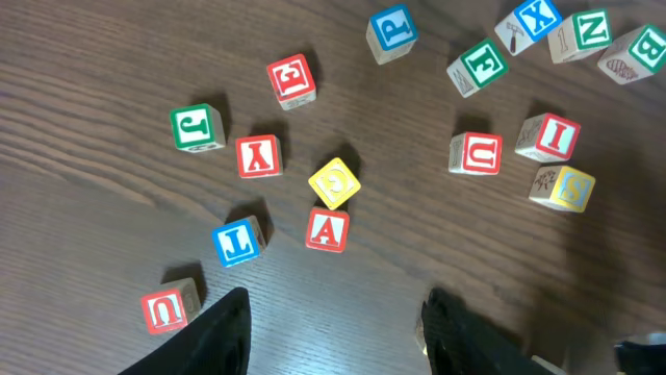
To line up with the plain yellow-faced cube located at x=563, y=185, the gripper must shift right.
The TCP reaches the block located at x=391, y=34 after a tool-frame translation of 43 mm to the right, 64 mm up and 213 mm forward.
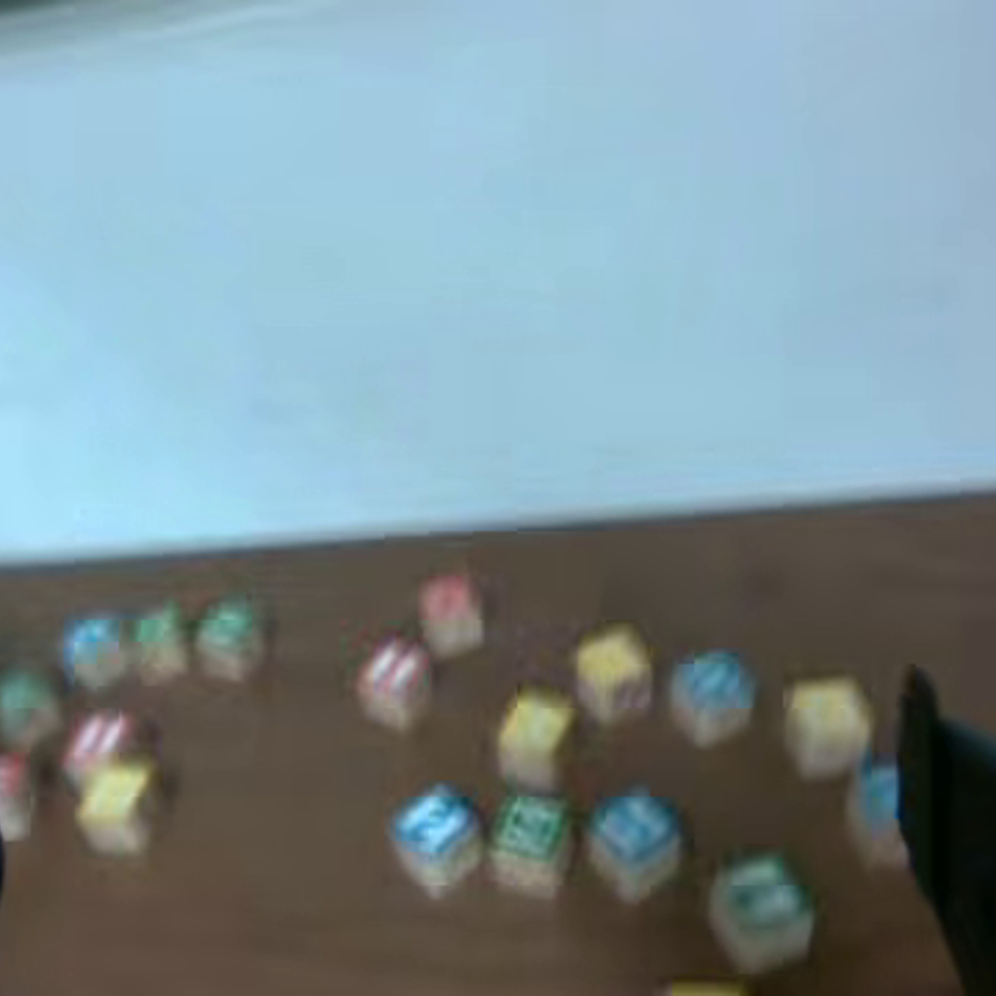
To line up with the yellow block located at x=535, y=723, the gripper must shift right.
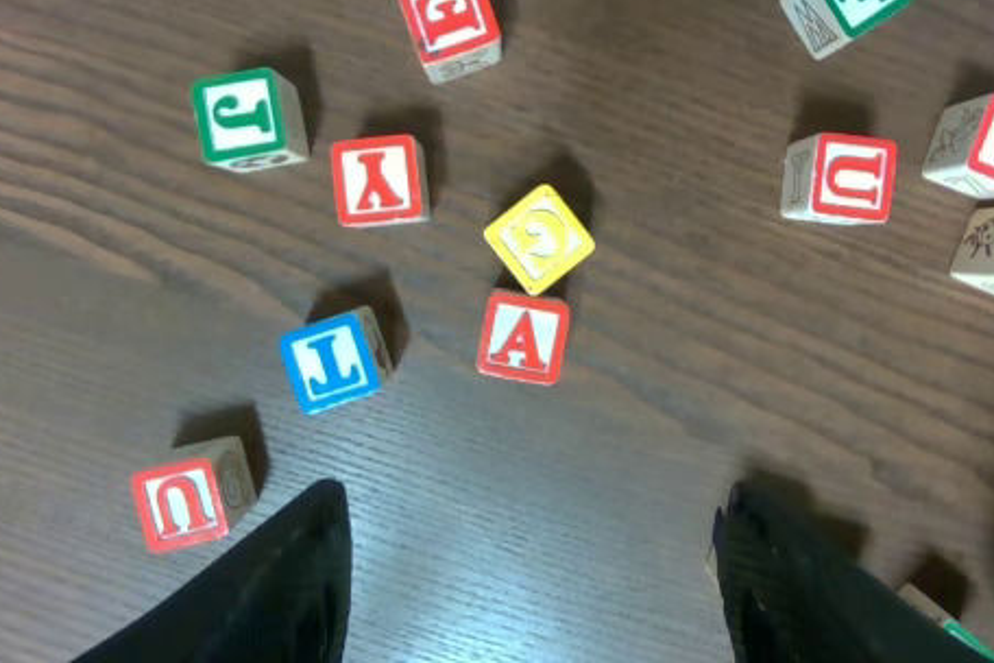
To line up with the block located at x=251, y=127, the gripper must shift left.
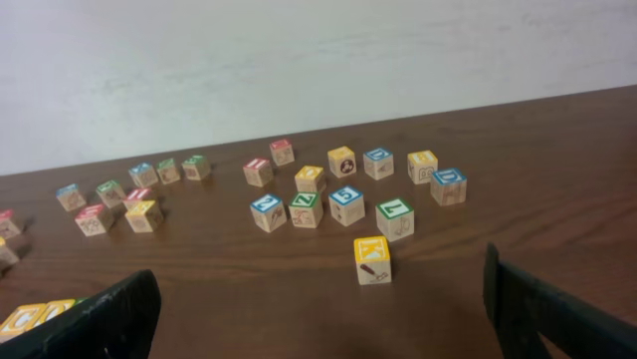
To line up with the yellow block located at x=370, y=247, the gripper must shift right.
